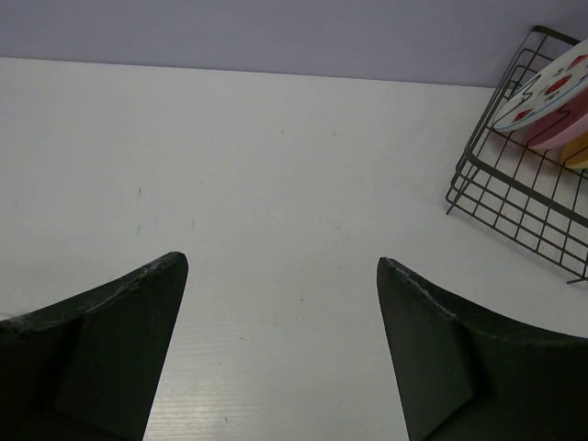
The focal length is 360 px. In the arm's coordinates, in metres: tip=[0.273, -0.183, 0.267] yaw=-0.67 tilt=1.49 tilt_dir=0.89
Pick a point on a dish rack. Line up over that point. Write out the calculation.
Dish rack: at (491, 174)
Spot straight below the gripper: (246, 384)
Error right in the image ≈ 0.248 m
Error up in the image ≈ 0.204 m
Image right, in the arm's axes = (cos(yaw), sin(yaw)) = (cos(-0.67), sin(-0.67)) = (0.784, -0.621)
Image up, in the arm's axes = (-sin(yaw), cos(yaw)) = (0.621, 0.784)
Move = error right * image right + error up * image up = 0.248 * (0.784, -0.621) + 0.204 * (0.621, 0.784) = (0.321, 0.006) m
Target = tip + move = (0.273, -0.183) + (0.321, 0.006) = (0.594, -0.177) m
Length of the move = sqrt(0.321^2 + 0.006^2) = 0.321 m
Lined up before moving (within 0.02 m)? 0.321 >= 0.02, so no
